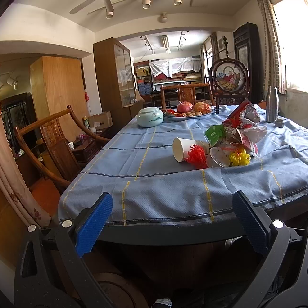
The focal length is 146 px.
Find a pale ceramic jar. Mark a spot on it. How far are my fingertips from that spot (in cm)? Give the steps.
Where the fingertips would meet: pixel (172, 190), depth ≈ 13.1 cm
Pale ceramic jar: pixel (149, 116), depth ≈ 69.5 cm
Ahead = object depth - fingertip depth = 69.5 - 13.1 = 56.4 cm
Right of the fingertips ≈ -10.9 cm
Down from the fingertips ≈ -21.1 cm
Straight-line distance = √(ahead² + right² + down²) = √(56.4² + (-10.9)² + (-21.1)²) = 61.2 cm
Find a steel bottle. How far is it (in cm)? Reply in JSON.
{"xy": [272, 104], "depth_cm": 58.9}
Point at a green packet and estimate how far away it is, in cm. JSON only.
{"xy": [214, 134], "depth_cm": 41.5}
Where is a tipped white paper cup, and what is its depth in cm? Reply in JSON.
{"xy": [184, 148], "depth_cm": 35.3}
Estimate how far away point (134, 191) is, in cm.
26.6
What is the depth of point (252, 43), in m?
1.40
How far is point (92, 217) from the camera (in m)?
0.08
